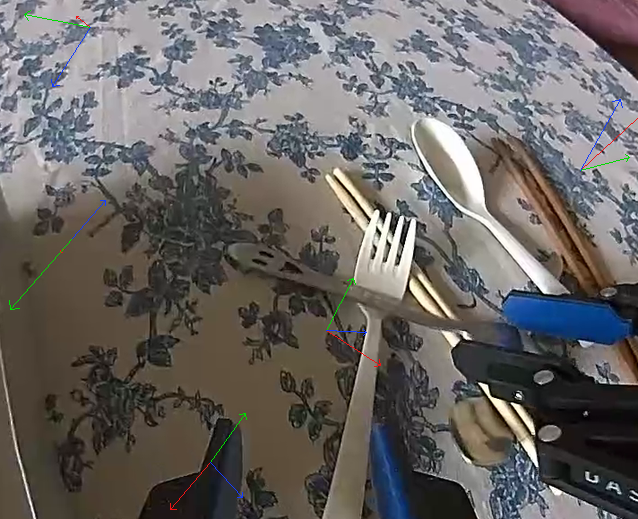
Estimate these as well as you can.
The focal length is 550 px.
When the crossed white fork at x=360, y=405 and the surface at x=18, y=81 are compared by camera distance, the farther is the surface at x=18, y=81.
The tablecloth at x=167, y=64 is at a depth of 354 mm.
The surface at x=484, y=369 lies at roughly 200 mm from the camera.
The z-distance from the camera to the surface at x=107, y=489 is 176 mm.
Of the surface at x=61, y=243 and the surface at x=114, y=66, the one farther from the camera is the surface at x=114, y=66.
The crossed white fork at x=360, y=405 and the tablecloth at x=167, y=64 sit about 268 mm from each other.
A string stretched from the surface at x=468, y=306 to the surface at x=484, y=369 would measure 58 mm.
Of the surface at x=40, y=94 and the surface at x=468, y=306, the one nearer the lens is the surface at x=468, y=306.
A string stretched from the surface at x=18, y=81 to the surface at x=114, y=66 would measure 69 mm.
